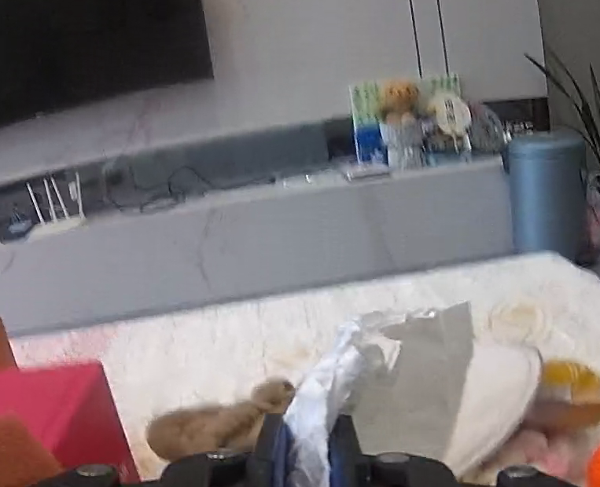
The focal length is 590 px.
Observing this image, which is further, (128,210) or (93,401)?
(128,210)

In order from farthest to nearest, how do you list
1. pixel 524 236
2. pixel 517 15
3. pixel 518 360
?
pixel 517 15, pixel 524 236, pixel 518 360

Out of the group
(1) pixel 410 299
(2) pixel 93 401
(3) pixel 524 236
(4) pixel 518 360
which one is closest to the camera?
(2) pixel 93 401

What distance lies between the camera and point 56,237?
1.793 metres

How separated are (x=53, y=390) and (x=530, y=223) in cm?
165.6

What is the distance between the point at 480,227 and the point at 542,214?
0.818 feet

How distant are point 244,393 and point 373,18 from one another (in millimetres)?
1720

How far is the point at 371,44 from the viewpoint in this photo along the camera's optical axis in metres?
1.946

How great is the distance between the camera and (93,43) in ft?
5.825

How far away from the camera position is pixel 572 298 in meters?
0.559

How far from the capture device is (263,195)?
1.835 m

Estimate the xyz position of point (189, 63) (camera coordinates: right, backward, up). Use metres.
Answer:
(-0.356, -1.818, 0.584)

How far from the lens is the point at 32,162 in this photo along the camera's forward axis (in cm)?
196.7

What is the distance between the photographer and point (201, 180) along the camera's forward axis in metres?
2.040

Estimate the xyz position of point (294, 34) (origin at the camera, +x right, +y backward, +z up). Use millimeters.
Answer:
(-21, -1919, 714)

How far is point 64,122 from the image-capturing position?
76.36 inches

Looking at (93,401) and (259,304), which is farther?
(259,304)

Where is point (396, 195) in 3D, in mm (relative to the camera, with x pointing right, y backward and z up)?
(301, -1827, 151)

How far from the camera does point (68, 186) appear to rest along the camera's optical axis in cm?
196.2

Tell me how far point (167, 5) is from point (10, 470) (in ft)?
6.097

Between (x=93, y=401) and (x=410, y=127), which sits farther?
(x=410, y=127)

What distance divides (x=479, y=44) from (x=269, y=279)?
3.662 feet

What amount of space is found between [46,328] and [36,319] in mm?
48
